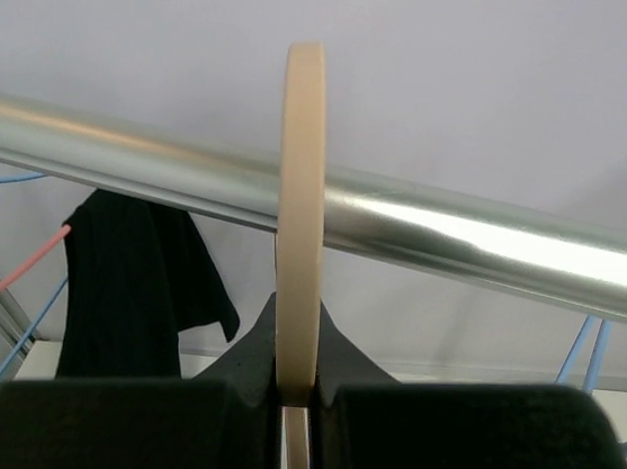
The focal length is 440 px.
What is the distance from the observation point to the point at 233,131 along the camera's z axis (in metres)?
0.408

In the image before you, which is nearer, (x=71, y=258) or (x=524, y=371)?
(x=71, y=258)

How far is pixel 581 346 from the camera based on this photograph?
621 millimetres

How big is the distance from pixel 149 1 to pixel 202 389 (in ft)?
1.221

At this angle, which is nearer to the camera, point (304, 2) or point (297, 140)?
point (297, 140)

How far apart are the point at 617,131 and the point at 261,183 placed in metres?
0.411

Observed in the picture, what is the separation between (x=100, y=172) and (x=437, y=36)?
310 mm

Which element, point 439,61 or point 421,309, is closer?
point 439,61

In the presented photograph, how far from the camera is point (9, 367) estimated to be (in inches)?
25.18

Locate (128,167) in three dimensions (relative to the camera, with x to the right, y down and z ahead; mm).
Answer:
(-45, -16, 105)

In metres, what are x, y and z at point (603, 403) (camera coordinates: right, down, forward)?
(0.433, 0.252, 0.653)

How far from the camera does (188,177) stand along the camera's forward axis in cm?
10.3

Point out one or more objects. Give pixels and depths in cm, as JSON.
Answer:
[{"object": "metal rail", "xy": [466, 233], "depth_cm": 9.1}]

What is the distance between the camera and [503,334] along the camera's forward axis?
0.617 metres

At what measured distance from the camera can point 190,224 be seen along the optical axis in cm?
47.1

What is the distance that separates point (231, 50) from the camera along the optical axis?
0.356 meters

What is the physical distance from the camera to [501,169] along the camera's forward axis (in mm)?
425

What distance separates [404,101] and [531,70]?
101 millimetres
